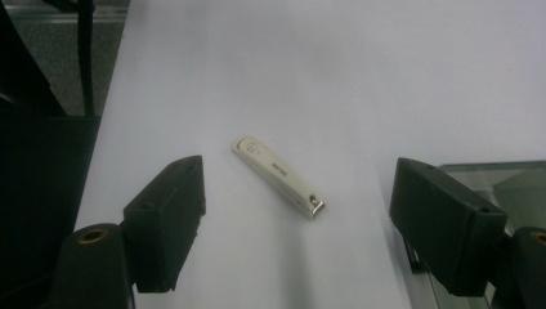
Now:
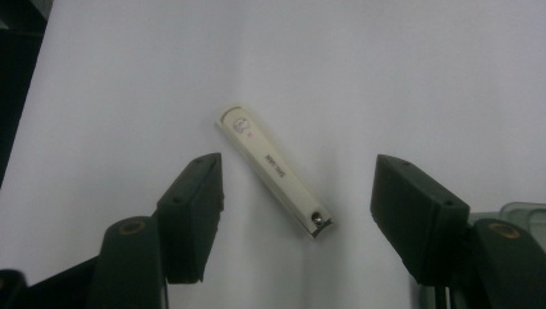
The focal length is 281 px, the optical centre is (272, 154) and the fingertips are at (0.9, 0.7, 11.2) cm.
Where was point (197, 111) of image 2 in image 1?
[218, 142]
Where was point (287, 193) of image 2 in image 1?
[289, 184]
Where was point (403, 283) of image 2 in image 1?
[389, 247]
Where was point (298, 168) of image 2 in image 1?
[300, 168]
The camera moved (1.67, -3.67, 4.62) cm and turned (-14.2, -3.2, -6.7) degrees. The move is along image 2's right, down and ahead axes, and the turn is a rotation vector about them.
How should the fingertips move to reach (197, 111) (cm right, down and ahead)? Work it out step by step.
In image 1: (218, 142)
Lens distortion: small
Without the rotation = (218, 142) rotated by (14.2, 3.2, 6.7) degrees = (238, 65)
Shift in y = 65 - 111 = -46 px
Pixels from centre = 65 - 154 = -89 px
Depth = (focal length × move down - pixels from centre × move ahead) / shift = (281 × (-3.67) - (-89) × 4.62) / (-46) = (-1031.27 - (-411.18)) / (-46) = -620.09 / (-46) = 13.5 cm
Right of the camera = (x - centre x) × depth / focal length = (197 - 272) × 13.5 / 281 = -3.6 cm
Down from the camera = (y - centre y) × depth / focal length = (111 - 154) × 13.5 / 281 = -2.1 cm
Offset = (right, down, depth) - fingertips = (-3.6, -2.1, 13.5) - (0.9, 0.7, 11.2) = (-4.5, -2.8, 2.3) cm
Would the fingertips close on that exact spot? no
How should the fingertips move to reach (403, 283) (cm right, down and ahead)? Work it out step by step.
In image 1: (389, 247)
Lens distortion: small
Without the rotation = (389, 247) rotated by (14.2, 3.2, 6.7) degrees = (393, 189)
Shift in y = 189 - 283 = -94 px
Pixels from centre = 189 - 154 = 35 px
Depth = (focal length × move down - pixels from centre × move ahead) / shift = (281 × (-3.67) - 35 × 4.62) / (-94) = (-1031.27 - 161.7) / (-94) = -1192.97 / (-94) = 12.7 cm
Right of the camera = (x - centre x) × depth / focal length = (403 - 272) × 12.7 / 281 = 5.9 cm
Down from the camera = (y - centre y) × depth / focal length = (283 - 154) × 12.7 / 281 = 5.8 cm
Offset = (right, down, depth) - fingertips = (5.9, 5.8, 12.7) - (0.9, 0.7, 11.2) = (5.0, 5.1, 1.5) cm
Would the fingertips close on that exact spot? no
